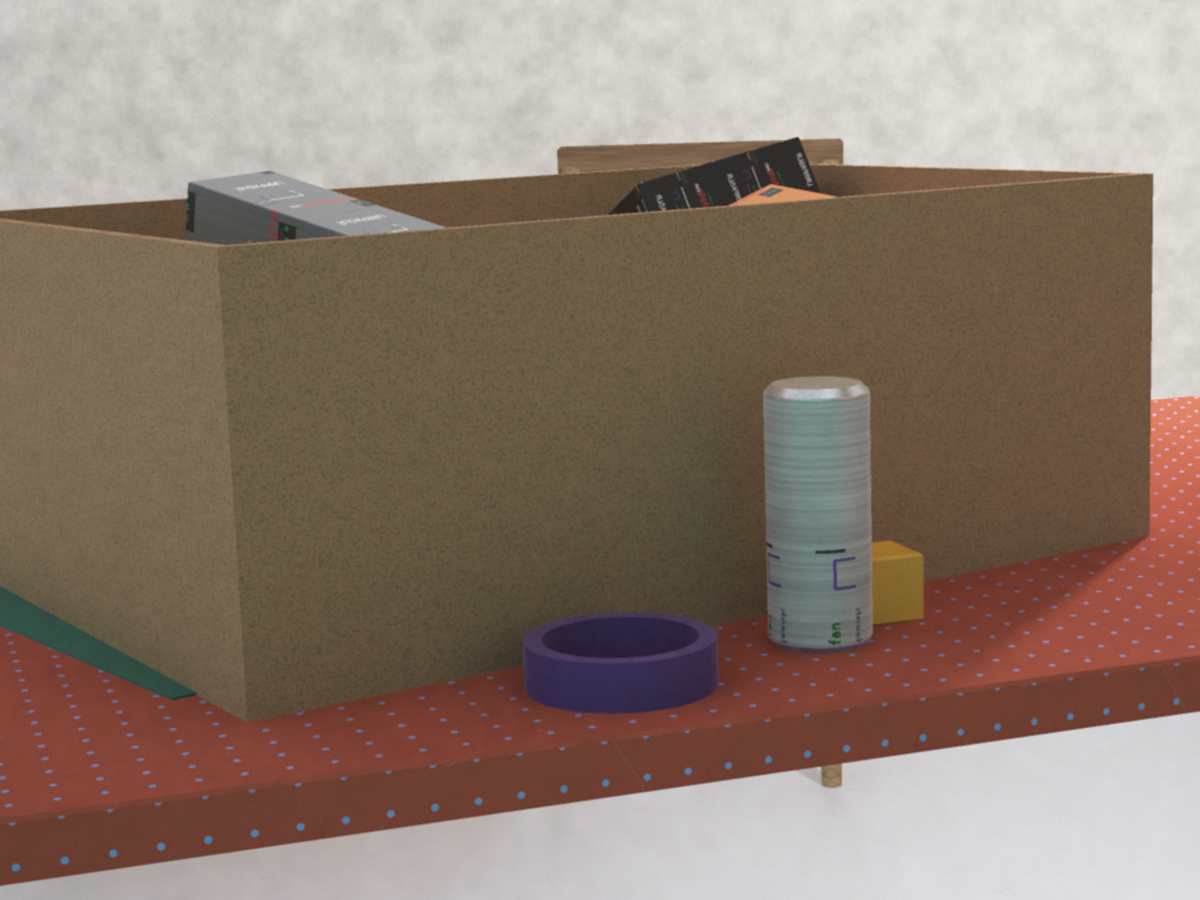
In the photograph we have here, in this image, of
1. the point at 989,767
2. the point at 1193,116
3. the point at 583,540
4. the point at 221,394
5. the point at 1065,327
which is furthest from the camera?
the point at 1193,116

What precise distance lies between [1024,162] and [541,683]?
290.9 cm

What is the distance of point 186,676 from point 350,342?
0.190 meters

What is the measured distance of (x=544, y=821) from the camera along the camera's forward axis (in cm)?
283.6

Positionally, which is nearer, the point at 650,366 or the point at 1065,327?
the point at 650,366

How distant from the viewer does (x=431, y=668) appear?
1060 millimetres

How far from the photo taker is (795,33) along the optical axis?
3.772 meters

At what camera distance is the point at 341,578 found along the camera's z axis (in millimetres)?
1026

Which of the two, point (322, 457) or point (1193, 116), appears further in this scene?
point (1193, 116)

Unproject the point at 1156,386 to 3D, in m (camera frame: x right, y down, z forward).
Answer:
(0.971, -0.111, 3.800)

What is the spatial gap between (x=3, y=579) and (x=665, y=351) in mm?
443

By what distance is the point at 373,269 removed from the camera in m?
1.015

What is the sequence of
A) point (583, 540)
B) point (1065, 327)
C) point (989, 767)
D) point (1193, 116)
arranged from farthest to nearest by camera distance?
point (1193, 116) → point (989, 767) → point (1065, 327) → point (583, 540)

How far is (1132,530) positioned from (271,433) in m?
0.578

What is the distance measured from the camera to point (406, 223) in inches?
49.51

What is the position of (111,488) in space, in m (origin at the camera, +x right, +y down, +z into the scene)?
(-0.251, 0.020, 1.120)

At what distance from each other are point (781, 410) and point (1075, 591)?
23.5cm

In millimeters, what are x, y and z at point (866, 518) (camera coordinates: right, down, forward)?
(133, 34, 1089)

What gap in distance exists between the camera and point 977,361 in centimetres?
123.5

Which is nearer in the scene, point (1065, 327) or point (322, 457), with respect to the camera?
point (322, 457)

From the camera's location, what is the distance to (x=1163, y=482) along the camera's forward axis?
1.493 meters

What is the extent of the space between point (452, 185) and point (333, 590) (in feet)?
1.699

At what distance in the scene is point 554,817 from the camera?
2.850 meters
